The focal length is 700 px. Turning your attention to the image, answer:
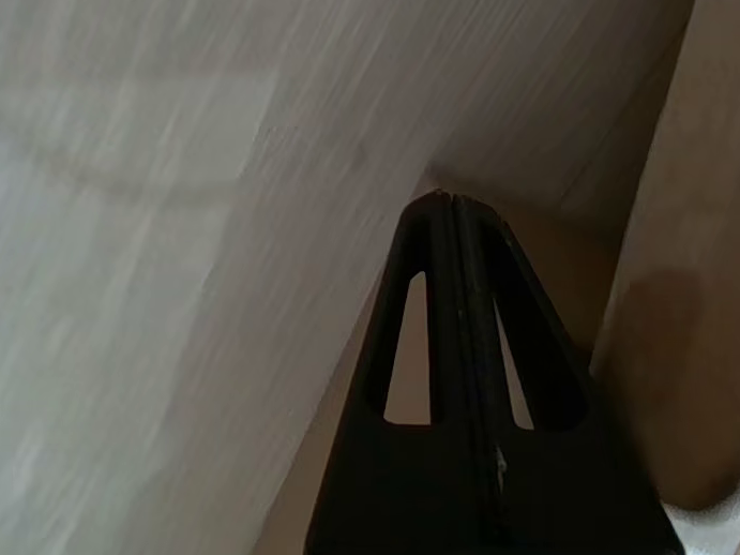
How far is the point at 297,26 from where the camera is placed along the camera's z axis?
0.676 feet

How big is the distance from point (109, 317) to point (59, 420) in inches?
1.96

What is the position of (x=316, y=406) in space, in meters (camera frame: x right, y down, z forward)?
(-0.022, 0.050, 0.274)

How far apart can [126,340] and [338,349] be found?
7.6 centimetres

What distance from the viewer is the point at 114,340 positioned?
0.249 metres

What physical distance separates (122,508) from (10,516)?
0.140 feet

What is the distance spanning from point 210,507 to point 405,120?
181 millimetres

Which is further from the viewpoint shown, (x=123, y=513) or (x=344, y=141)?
(x=123, y=513)

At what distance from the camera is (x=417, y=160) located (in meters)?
0.229

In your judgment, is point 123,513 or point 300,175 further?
point 123,513

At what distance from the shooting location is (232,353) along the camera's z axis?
0.850ft

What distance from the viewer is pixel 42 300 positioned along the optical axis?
0.237 metres

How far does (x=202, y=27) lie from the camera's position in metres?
0.203

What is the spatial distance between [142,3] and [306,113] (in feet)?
0.186

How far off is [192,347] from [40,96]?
9.9 centimetres

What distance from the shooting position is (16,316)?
23.9 centimetres

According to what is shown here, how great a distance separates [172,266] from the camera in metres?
0.238

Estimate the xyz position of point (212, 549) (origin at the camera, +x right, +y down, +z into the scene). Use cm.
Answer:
(-6.9, 11.7, 30.7)

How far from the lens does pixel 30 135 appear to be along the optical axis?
210 millimetres

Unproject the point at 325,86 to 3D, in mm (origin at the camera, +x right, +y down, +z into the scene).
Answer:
(-15, -60, 215)
